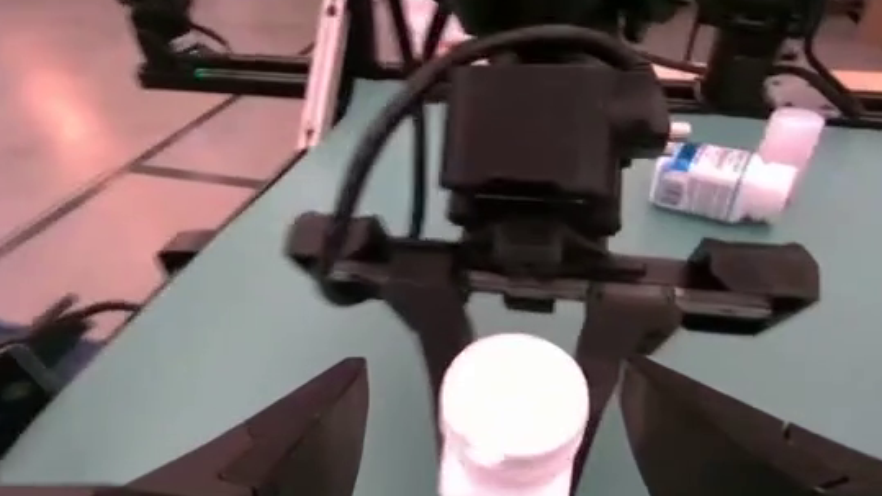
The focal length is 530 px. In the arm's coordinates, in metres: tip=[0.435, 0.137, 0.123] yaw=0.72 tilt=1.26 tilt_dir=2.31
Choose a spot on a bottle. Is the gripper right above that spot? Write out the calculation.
Bottle: pixel (513, 423)
Where the gripper would land: (491, 449)
Error right in the picture ≈ 0.006 m
Error up in the picture ≈ 0.007 m
Picture right, in the arm's axes = (cos(yaw), sin(yaw)) = (cos(0.72), sin(0.72)) = (0.752, 0.659)
Picture up, in the arm's axes = (-sin(yaw), cos(yaw)) = (-0.659, 0.752)
Move = error right × picture right + error up × picture up = 0.006 × (0.752, 0.659) + 0.007 × (-0.659, 0.752) = (0.000, 0.009) m
Target = tip + move = (0.435, 0.137) + (0.000, 0.009) = (0.435, 0.146) m
Length of the move = √(0.000² + 0.009²) = 0.009 m
Lined up (within 0.02 m)? 0.009 < 0.02, so yes
